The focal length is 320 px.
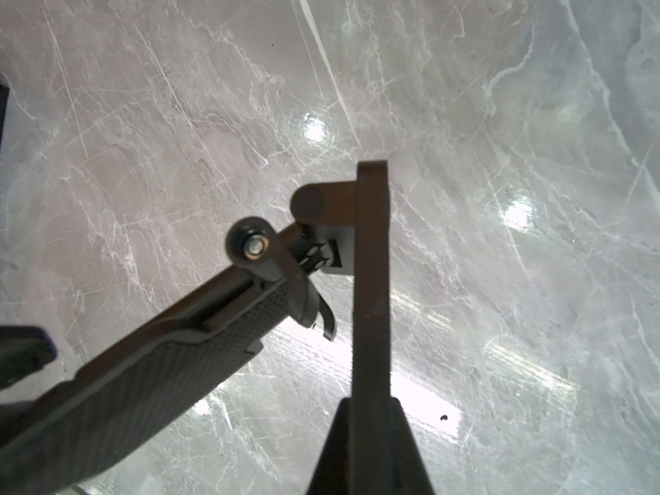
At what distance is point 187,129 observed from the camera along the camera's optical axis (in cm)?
25.8

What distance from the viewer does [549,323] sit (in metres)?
0.18

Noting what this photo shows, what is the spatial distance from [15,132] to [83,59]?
0.10 m

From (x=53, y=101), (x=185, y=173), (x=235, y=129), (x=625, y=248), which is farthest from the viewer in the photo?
(x=53, y=101)

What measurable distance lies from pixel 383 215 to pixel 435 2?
0.17 metres

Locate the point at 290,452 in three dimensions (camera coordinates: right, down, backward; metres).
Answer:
(-0.029, 0.149, -0.264)

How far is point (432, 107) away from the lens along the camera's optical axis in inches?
7.48

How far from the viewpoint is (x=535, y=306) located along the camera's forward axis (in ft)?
0.60

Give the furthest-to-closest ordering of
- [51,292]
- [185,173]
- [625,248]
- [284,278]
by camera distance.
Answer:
[51,292]
[185,173]
[625,248]
[284,278]

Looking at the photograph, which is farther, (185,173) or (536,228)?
(185,173)

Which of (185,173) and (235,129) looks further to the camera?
(185,173)

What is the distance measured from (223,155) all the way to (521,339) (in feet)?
0.78

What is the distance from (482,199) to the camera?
187 millimetres

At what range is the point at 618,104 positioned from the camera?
0.505ft

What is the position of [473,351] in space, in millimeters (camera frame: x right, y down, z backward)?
(94, 63, -201)

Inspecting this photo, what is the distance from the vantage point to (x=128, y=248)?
0.968 feet

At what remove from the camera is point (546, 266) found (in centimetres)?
17.8

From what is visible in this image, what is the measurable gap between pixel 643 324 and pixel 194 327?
9.04 inches

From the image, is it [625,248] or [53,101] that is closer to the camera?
[625,248]

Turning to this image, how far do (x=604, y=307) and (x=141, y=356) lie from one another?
22.5 cm

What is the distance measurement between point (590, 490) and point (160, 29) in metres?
0.42

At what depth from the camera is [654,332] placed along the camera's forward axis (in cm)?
16.3

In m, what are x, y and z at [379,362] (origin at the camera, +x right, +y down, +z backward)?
(0.011, 0.023, -0.068)
